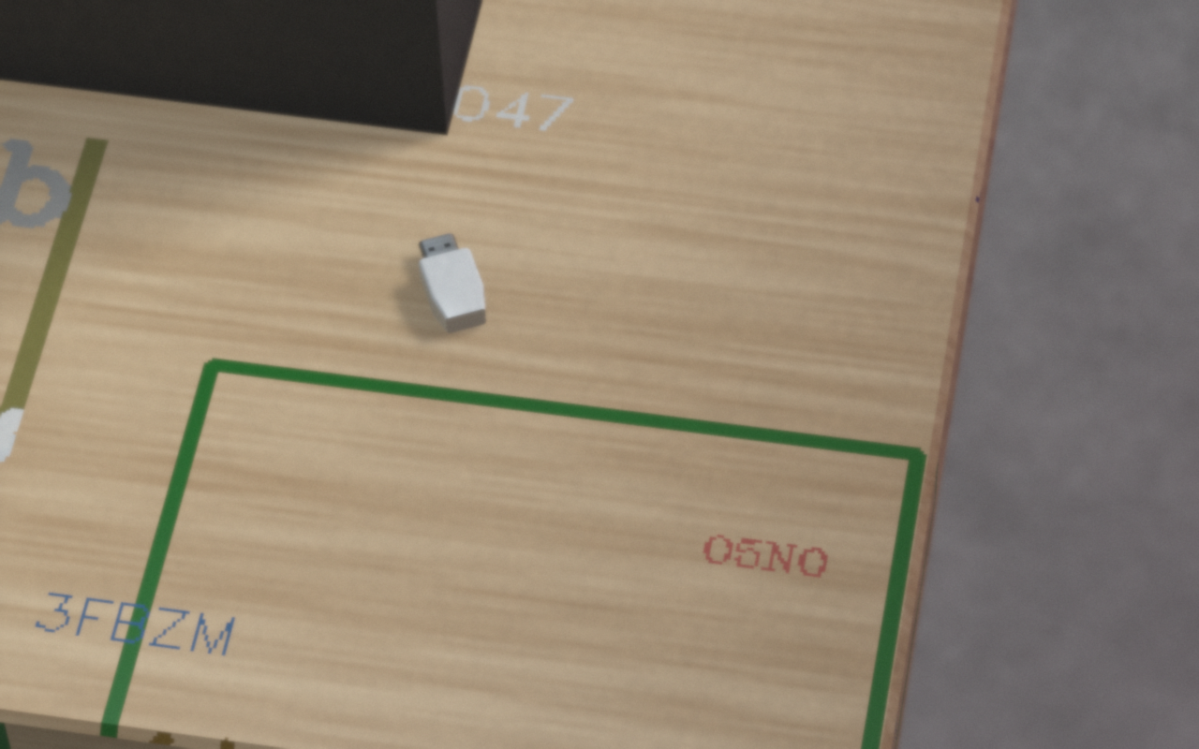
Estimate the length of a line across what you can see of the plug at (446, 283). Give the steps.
Physical span ~ 1.2 cm
Opposite edges: (425, 292), (478, 272)
Span in pixels = sqrt((478 - 425)**2 + (292 - 272)**2) = 57 px
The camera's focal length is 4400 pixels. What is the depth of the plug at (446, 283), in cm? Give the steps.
Depth = focal length * physical span / span in pixels = 4400 * 1.2 / 57 = 92.6 cm
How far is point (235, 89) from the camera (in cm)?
100.2
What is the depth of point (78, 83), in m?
1.011
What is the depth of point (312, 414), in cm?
95.6
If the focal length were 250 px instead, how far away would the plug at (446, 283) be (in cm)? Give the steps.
Depth = focal length * physical span / span in pixels = 250 * 1.2 / 57 = 5.3 cm
